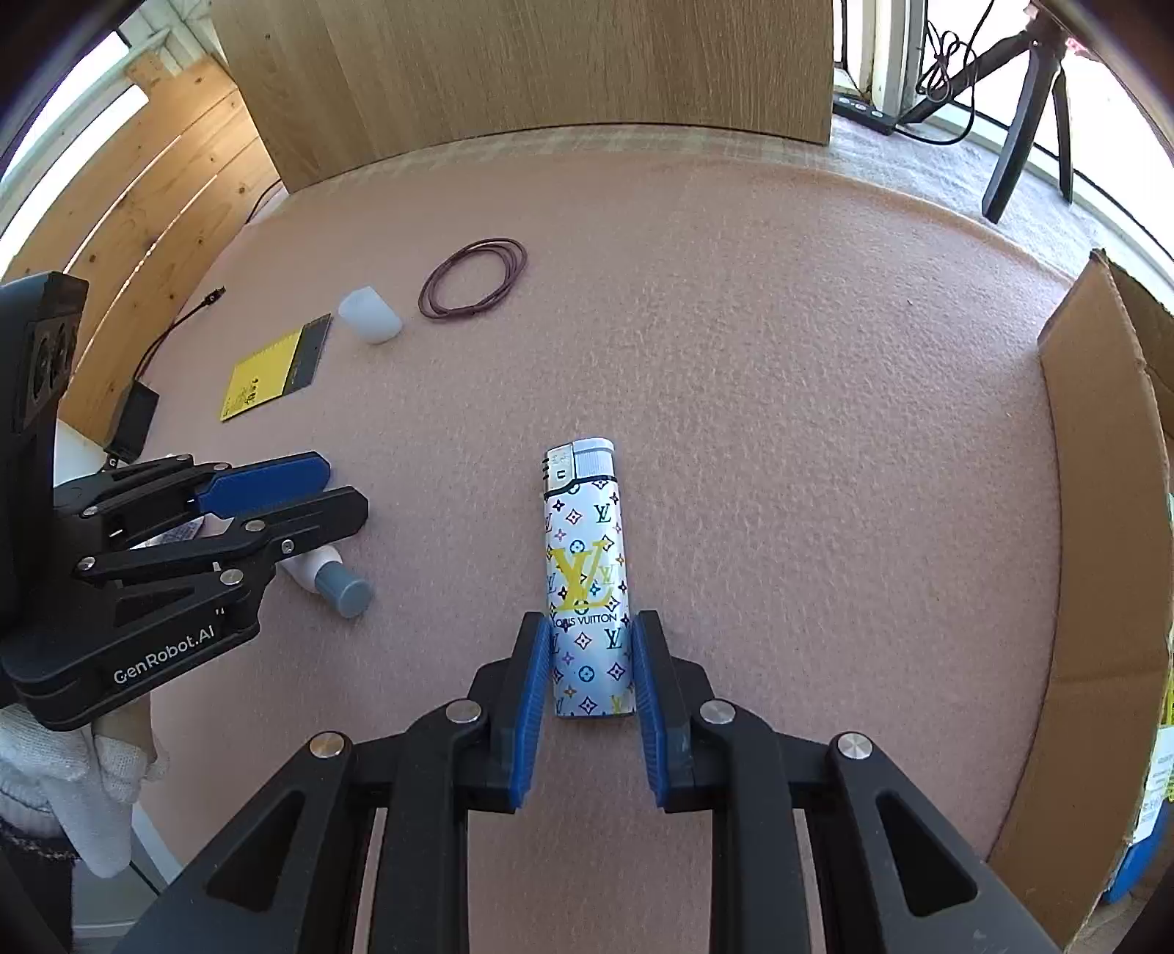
The span of the monogram-printed lighter located at (585, 534) from edge to edge is twenty-two millimetres.
